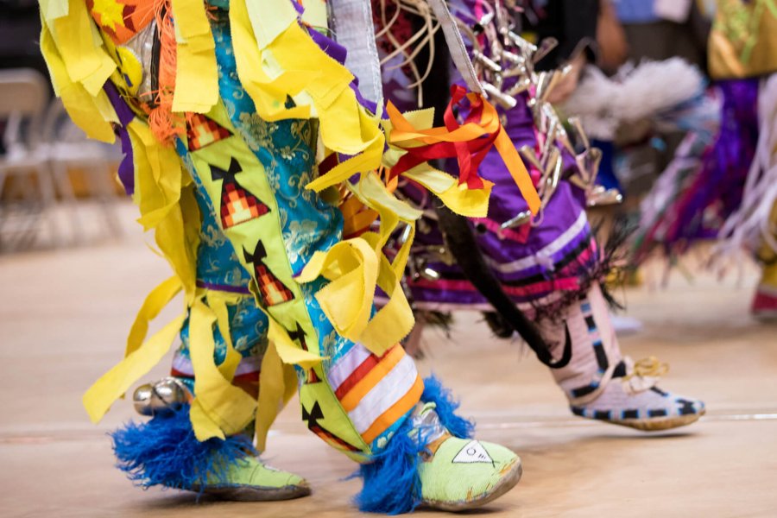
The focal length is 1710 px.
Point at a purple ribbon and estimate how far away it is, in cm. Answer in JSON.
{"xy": [123, 135], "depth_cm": 309.8}
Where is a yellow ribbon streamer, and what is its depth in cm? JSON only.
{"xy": [213, 386], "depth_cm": 311.3}
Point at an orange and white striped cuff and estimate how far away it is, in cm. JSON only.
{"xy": [375, 388], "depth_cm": 292.2}
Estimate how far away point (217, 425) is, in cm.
311.6
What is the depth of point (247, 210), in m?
2.931
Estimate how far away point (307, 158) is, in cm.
296.1
